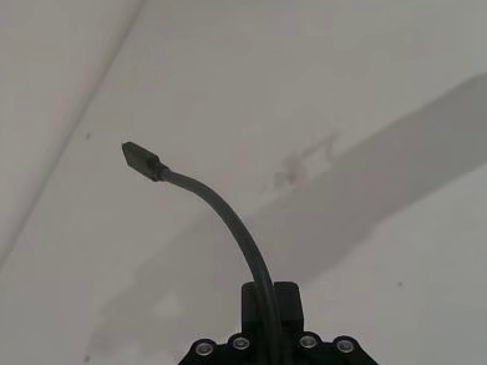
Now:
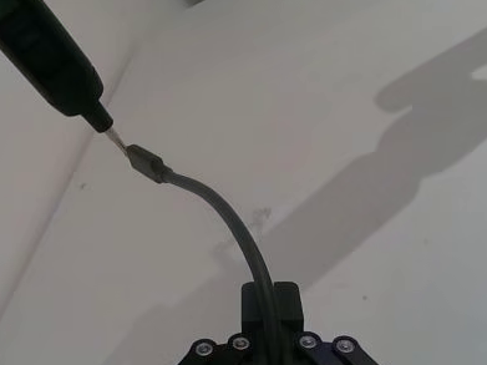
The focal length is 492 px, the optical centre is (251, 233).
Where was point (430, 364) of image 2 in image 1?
[466, 361]
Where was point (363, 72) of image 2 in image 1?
[398, 28]
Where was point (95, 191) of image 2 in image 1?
[100, 143]
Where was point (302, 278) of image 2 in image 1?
[323, 253]
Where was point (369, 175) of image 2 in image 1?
[402, 142]
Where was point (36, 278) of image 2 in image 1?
[35, 233]
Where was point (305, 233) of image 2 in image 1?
[329, 203]
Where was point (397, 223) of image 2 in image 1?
[433, 199]
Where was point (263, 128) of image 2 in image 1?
[285, 85]
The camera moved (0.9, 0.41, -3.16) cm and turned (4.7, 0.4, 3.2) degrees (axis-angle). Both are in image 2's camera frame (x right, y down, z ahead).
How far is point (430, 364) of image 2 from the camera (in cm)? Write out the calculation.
Same point in image 1: (466, 361)
Lens distortion: small
Without the rotation = (466, 361) rotated by (-4.7, -0.4, -3.2) degrees = (475, 392)
Disparity in x = 475 - 430 = 45 px
Pixels from centre = 475 - 251 = 224 px
Depth = (focal length · move right - pixels from centre · move ahead) / disparity = (492 · 0.9 - 224 · (-3.16)) / 45 = (442.8 - (-707.84)) / 45 = 1150.64 / 45 = 25.6 cm
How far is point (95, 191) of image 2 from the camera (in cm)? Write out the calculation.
Same point in image 1: (100, 143)
Lens distortion: small
Without the rotation = (100, 143) rotated by (-4.7, -0.4, -3.2) degrees = (94, 193)
Disparity in y = 193 - 191 = 2 px, too small to triangulate
Depth by eye ≈ 54.0 cm
